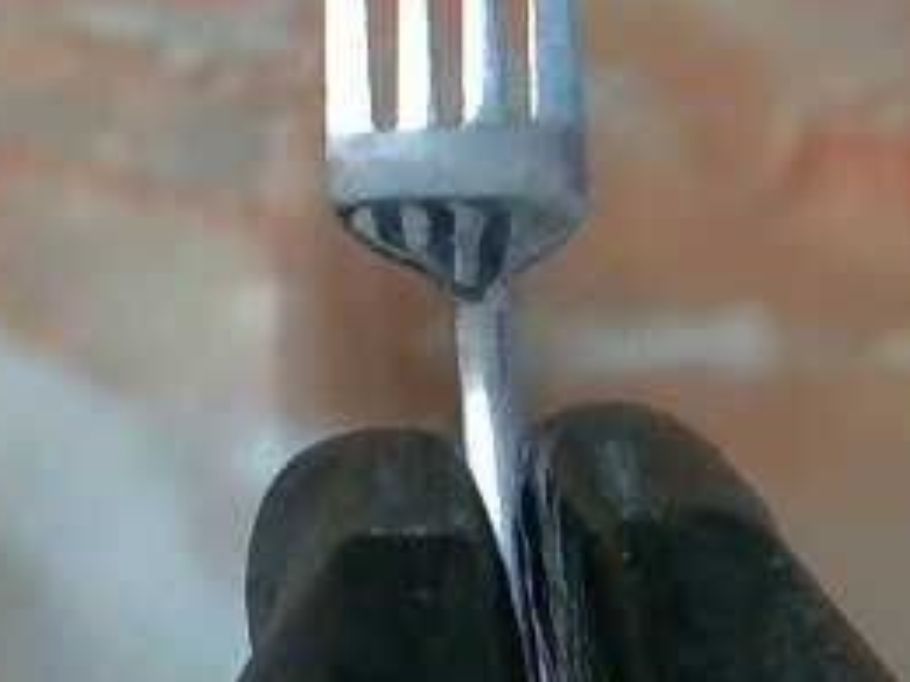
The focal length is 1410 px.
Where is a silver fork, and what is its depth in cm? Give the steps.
Position in the image: (463, 197)
Opposite edges: (327, 178), (586, 178)
Apparent size = 586 - 327 = 259 px
Actual size: about 2.4 cm
Depth = focal length * actual size / apparent size = 1410 * 2.4 / 259 = 13.1 cm
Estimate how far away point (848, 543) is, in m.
0.138
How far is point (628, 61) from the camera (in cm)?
17.8
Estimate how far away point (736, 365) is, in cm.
15.0
